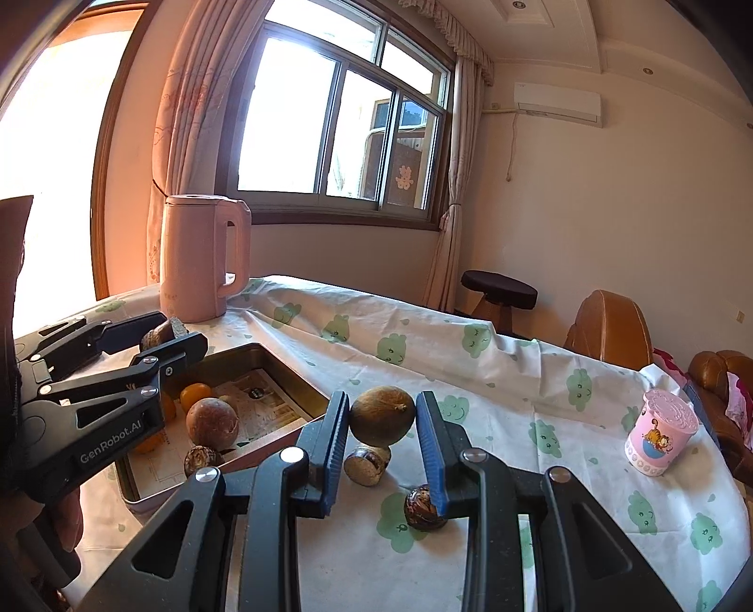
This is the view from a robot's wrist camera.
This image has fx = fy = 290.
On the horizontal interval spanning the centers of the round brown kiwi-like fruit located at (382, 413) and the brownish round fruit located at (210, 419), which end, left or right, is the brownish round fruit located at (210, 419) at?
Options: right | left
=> left
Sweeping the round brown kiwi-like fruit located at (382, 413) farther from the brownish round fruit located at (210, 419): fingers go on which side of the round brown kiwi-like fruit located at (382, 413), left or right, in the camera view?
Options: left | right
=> left
